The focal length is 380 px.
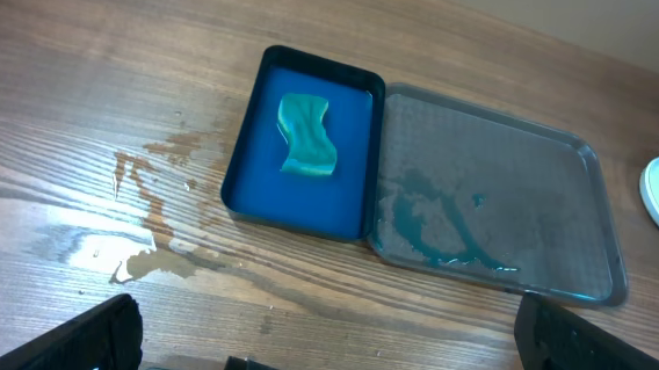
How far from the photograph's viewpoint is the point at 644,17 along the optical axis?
0.736m

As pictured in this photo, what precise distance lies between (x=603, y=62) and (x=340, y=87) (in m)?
0.633

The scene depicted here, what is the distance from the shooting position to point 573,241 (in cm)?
57.0

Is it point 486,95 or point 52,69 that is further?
point 486,95

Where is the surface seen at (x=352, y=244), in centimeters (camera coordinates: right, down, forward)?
(2.9, 7.6, 48.4)

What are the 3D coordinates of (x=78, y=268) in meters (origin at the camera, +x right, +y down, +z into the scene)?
(-0.266, 0.089, 0.396)

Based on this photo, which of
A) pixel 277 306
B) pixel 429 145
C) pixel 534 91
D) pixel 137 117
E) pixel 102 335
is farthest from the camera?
pixel 534 91

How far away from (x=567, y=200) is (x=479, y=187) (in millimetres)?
161

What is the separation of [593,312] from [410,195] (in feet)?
1.001

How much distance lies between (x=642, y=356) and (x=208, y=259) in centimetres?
42.0

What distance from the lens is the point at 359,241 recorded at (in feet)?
1.596

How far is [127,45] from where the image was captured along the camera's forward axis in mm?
528

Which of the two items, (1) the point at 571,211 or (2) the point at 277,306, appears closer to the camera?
(2) the point at 277,306

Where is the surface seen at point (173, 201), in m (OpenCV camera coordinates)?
(-0.187, 0.020, 0.450)

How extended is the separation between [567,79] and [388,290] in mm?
601

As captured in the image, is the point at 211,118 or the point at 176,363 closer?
the point at 176,363

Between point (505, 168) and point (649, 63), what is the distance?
546 mm

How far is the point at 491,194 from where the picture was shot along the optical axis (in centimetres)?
57.0

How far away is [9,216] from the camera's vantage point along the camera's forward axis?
40.1cm

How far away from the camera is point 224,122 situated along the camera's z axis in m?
0.513

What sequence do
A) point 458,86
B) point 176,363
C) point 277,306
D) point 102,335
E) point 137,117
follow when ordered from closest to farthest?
1. point 102,335
2. point 176,363
3. point 277,306
4. point 137,117
5. point 458,86

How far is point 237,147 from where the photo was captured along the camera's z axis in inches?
18.66

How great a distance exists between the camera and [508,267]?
0.523 metres
